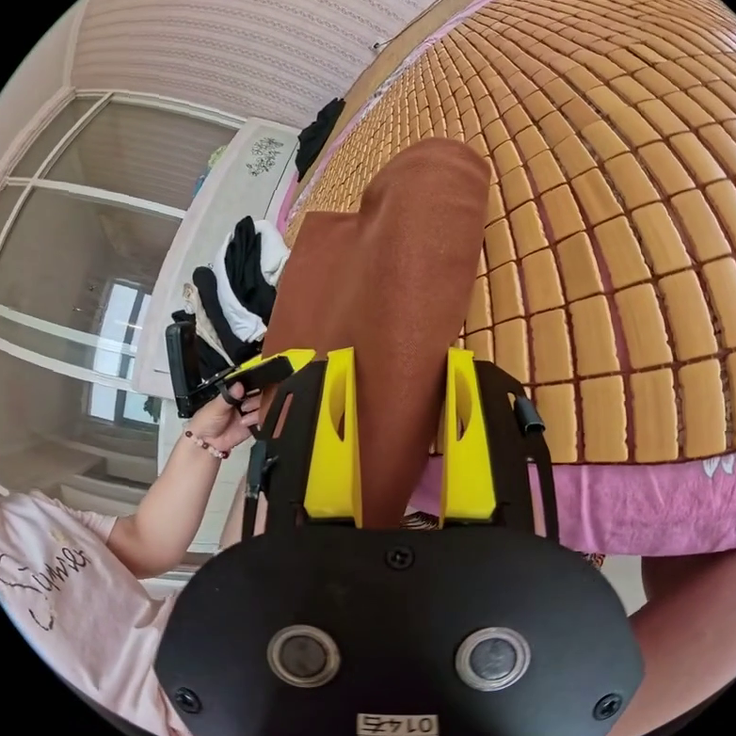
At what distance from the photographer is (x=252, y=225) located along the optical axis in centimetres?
74.3

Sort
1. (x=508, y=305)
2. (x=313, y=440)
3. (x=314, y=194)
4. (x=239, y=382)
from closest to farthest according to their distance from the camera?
(x=313, y=440) < (x=508, y=305) < (x=239, y=382) < (x=314, y=194)

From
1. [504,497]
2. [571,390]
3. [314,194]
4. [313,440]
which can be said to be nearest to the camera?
[504,497]

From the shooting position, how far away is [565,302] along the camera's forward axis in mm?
117

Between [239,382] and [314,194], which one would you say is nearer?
[239,382]

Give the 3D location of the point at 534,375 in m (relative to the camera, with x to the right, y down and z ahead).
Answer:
(0.092, 0.005, 0.129)

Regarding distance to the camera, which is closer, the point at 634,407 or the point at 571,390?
the point at 634,407

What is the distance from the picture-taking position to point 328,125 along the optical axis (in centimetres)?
108.2

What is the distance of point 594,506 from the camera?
0.093 metres

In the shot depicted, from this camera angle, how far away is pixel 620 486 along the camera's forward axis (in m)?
0.082

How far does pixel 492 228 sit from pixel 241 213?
5.317ft

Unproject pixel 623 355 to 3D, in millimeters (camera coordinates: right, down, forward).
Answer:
(120, -4, 87)

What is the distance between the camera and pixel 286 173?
142.7 centimetres

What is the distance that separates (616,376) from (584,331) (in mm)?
30

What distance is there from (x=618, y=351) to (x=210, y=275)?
95.0 centimetres

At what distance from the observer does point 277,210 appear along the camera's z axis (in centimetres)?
141.2

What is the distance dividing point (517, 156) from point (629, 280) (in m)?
0.143

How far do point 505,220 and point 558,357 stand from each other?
0.110m

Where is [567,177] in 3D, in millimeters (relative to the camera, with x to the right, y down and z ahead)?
(128, -125, 112)

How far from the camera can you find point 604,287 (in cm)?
9.7

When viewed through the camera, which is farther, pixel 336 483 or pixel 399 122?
pixel 399 122

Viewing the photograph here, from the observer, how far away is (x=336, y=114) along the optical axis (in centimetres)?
106.0

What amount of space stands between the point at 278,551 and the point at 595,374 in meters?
0.144
